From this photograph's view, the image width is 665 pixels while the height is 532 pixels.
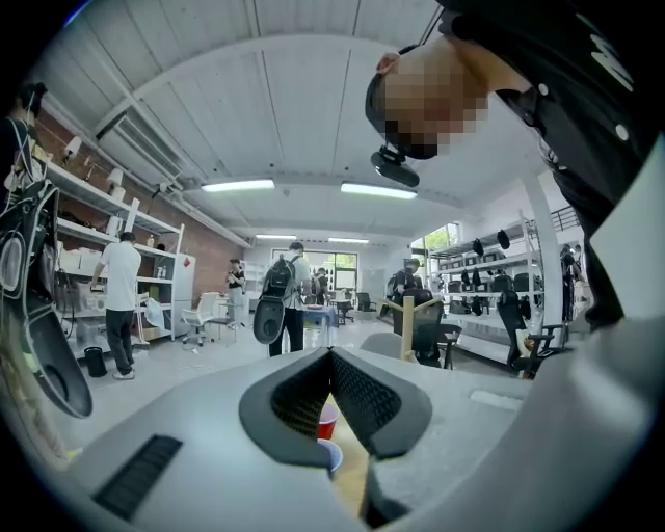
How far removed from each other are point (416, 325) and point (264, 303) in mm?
1602

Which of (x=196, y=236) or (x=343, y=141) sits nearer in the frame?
(x=343, y=141)

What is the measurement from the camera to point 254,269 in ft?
18.722

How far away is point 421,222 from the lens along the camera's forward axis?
12.850ft

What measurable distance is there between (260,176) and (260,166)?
0.247 meters

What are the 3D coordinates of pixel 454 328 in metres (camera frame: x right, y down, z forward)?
(1.570, 0.791, 1.611)

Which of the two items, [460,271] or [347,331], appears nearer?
[460,271]

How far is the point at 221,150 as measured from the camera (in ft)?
5.667

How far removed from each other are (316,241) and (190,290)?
4.335 m

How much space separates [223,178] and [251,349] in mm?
3194

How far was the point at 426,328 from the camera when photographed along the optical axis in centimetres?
140.2

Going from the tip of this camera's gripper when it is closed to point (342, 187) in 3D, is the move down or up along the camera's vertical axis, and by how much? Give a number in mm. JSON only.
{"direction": "up", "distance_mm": 1257}

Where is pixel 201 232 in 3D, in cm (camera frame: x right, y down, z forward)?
(-350.4, -93.7, 345.4)

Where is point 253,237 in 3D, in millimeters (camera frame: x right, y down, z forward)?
(-3017, -1141, 5625)

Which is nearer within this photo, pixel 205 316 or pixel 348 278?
pixel 205 316

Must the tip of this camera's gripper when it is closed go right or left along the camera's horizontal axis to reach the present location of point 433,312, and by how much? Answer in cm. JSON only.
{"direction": "right", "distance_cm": 103.0}

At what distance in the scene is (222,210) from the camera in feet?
11.762

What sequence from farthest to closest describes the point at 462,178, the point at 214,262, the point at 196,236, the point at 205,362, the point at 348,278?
the point at 348,278, the point at 214,262, the point at 196,236, the point at 462,178, the point at 205,362

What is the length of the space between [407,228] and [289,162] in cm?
371.0

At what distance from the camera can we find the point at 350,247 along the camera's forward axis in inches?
234.07

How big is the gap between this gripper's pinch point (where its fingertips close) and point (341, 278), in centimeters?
580.7

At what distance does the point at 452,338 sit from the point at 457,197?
119.99 inches

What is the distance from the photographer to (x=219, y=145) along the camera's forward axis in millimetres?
1649

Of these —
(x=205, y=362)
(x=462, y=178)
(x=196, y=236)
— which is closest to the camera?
(x=205, y=362)

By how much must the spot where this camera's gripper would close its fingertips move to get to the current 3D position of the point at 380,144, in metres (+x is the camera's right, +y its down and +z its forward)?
(0.660, -1.699, 1.631)

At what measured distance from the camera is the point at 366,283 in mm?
5852

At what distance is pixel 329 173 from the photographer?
240.2 centimetres
